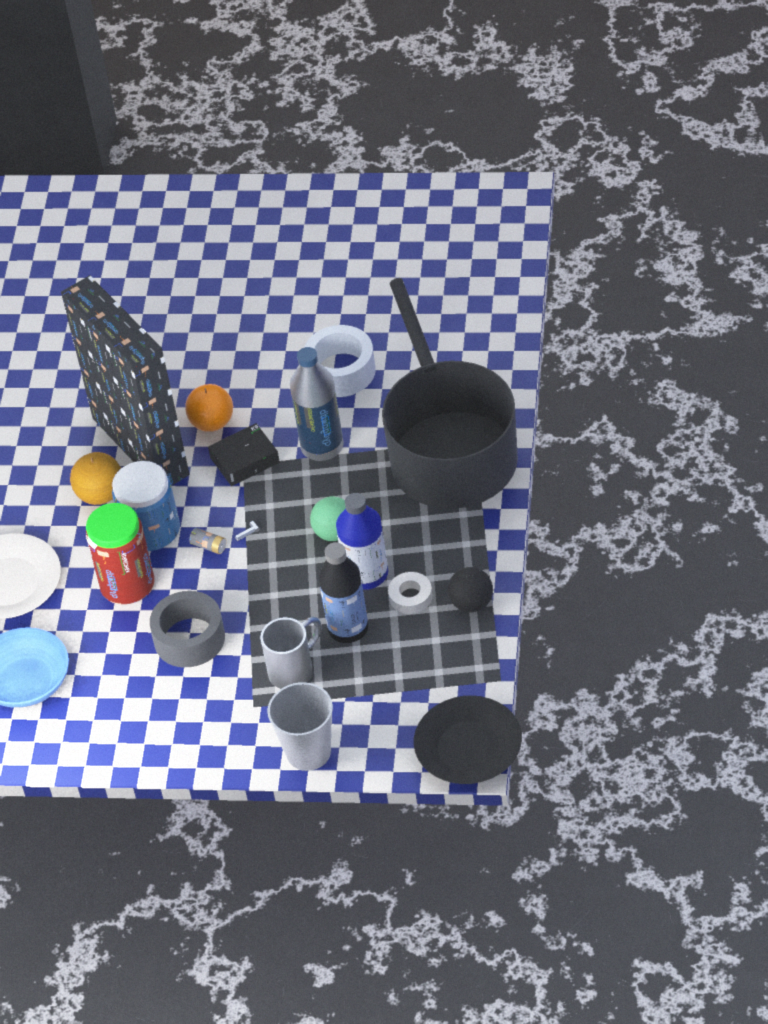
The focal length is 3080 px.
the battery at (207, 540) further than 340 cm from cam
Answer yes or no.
Yes.

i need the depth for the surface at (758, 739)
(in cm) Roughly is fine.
The surface at (758, 739) sits about 507 cm away.

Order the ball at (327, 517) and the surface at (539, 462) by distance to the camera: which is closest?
Should be the ball at (327, 517).

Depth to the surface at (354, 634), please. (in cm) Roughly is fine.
448 cm or so.

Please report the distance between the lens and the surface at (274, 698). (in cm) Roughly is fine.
431 cm.

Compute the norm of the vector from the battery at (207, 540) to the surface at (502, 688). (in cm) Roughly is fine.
I'd say 52 cm.

